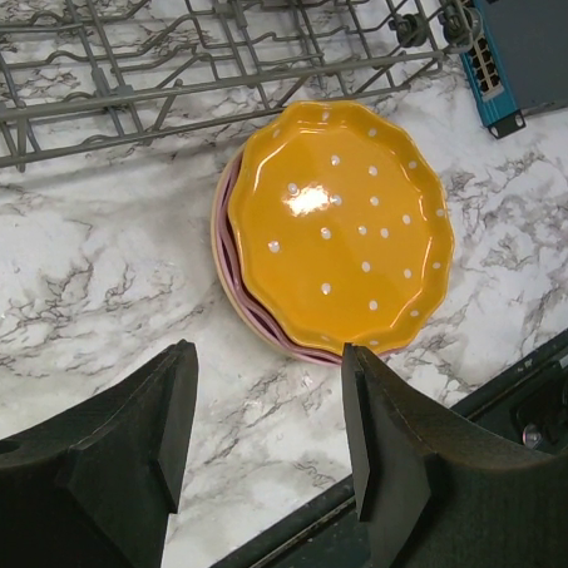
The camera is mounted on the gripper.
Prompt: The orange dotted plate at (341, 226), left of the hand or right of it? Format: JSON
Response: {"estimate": "right"}

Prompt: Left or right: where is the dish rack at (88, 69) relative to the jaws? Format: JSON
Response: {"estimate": "left"}

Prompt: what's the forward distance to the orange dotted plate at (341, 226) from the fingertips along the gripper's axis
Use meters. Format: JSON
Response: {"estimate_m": 0.202}

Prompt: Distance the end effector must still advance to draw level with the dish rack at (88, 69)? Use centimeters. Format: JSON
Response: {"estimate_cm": 26.6}

